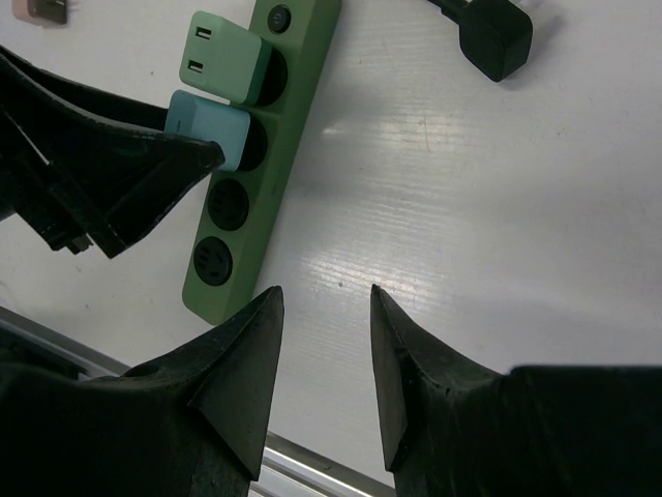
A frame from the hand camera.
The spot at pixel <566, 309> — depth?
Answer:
0.223 m
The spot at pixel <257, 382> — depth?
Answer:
0.108 m
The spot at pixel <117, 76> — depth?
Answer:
0.368 m
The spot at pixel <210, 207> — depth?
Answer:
0.295 m
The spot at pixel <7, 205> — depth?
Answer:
0.182 m
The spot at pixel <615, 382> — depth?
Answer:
0.033 m
